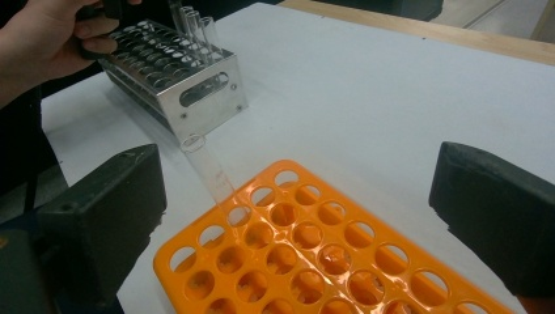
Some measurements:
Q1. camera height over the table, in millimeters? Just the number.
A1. 212

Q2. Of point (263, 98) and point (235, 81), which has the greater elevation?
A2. point (235, 81)

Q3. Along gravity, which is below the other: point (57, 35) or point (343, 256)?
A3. point (343, 256)

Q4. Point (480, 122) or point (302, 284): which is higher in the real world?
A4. point (302, 284)

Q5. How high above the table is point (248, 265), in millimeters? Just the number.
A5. 49

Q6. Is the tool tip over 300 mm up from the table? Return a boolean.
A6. false

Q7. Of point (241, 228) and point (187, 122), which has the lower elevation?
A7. point (187, 122)

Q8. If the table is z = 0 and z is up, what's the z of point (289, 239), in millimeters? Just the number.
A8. 49

